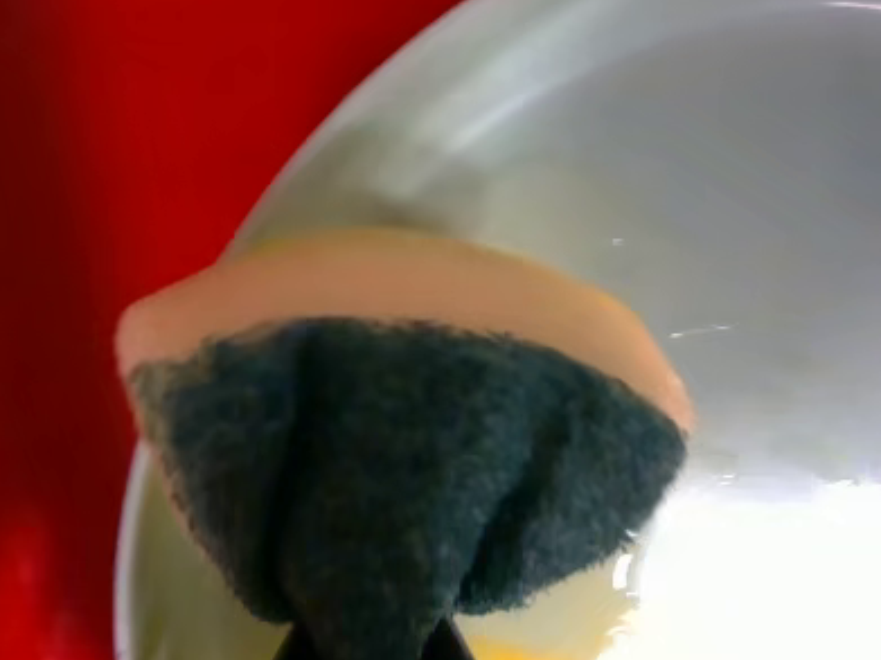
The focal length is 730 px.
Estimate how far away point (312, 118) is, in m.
0.10
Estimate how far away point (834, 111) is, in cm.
9.5
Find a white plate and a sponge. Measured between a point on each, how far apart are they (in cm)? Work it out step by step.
White plate: at (771, 131), depth: about 9.5 cm
Sponge: at (415, 460), depth: about 7.6 cm
Gap across the image: about 6.3 cm
Depth gap = 9.5 - 7.6 = 1.9 cm
Total distance = sqrt(gap across the image^2 + depth gap^2) = sqrt(6.3^2 + 1.9^2) = 6.6 cm
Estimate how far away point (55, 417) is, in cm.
10.6
